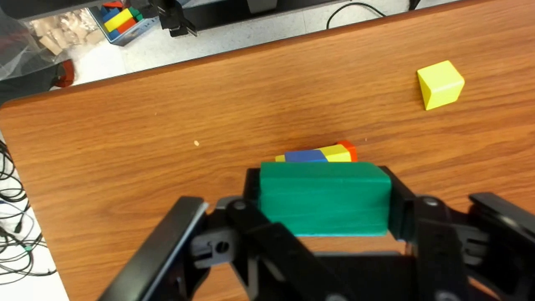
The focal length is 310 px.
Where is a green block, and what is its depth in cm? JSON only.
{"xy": [326, 197], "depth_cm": 14.6}
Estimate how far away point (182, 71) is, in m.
0.289
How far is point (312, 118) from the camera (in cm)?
30.0
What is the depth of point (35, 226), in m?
1.188
